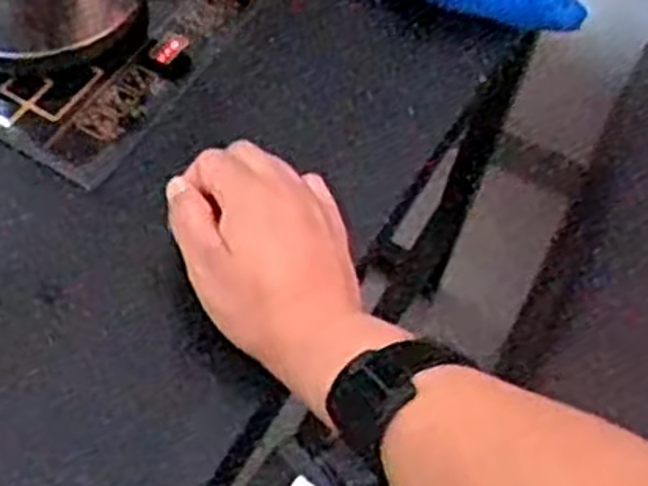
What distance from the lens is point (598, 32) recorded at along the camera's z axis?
106.2 centimetres

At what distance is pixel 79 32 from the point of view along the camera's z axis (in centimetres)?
59.9

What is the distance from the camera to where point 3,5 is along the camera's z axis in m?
0.560

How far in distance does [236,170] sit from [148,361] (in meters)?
0.104

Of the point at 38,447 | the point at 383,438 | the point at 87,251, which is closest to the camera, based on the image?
the point at 383,438

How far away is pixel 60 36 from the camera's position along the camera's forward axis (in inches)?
23.36

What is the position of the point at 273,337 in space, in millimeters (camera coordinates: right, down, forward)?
(-23, 42, 457)

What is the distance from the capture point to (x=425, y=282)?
106.3 cm

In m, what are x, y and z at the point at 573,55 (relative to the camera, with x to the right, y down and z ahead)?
(0.271, -0.205, 1.107)

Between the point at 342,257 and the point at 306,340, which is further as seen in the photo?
the point at 342,257

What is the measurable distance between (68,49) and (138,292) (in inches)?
6.77

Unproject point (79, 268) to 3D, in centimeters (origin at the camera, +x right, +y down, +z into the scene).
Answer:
(-12.8, 1.4, 52.4)

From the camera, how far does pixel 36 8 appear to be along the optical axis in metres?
0.572

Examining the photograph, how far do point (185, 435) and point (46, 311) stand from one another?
3.95 inches

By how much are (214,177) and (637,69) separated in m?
0.615

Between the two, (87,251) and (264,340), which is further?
(87,251)

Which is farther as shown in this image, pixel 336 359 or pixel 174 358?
pixel 174 358

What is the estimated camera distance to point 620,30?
1.019 meters

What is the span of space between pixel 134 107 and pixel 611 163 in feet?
2.059

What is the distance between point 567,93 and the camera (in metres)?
1.122

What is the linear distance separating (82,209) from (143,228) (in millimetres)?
36

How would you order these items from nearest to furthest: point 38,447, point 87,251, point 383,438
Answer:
1. point 383,438
2. point 38,447
3. point 87,251

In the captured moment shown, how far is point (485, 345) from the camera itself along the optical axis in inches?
46.75
